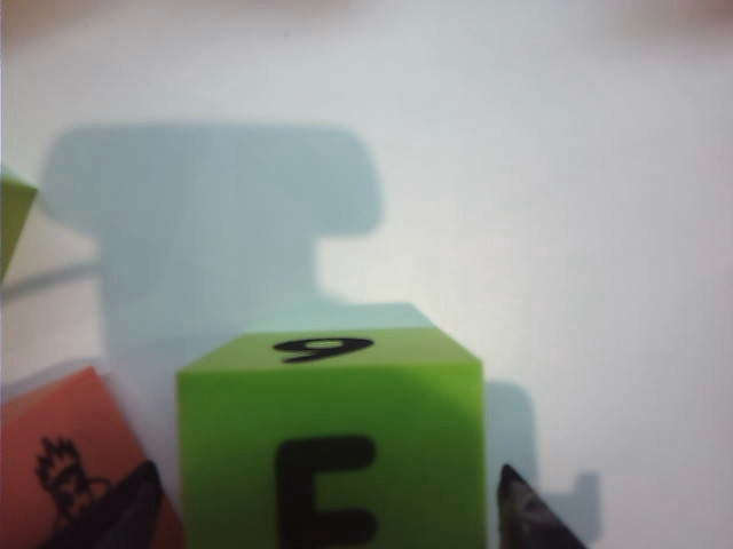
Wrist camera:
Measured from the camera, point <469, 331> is 0.134 m away.
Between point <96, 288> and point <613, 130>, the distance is 0.137 m.
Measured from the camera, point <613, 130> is 0.134 m away.
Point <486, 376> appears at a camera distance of 0.134 m.
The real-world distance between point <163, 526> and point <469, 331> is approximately 0.087 m.
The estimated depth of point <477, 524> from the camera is 0.085 m.
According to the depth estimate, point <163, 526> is 0.123 m from the camera.
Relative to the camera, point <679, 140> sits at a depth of 0.134 m.
